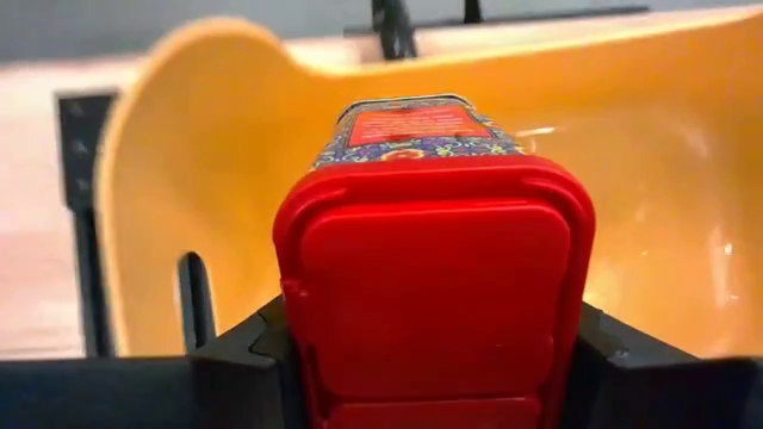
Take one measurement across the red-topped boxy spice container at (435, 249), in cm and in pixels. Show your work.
Physical size ≈ 4.8 cm
Opposite edges: (278, 262), (588, 262)
Apparent size = 588 - 278 = 310 px
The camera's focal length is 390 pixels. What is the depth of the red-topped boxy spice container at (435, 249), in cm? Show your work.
Depth = focal length · physical size / apparent size = 390 · 4.8 / 310 = 6.0 cm
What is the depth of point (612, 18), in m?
0.208
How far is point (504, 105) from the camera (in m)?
0.173
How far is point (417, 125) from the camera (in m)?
0.080
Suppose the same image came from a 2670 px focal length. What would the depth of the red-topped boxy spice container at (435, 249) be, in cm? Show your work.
Depth = focal length · physical size / apparent size = 2670 · 4.8 / 310 = 41.3 cm
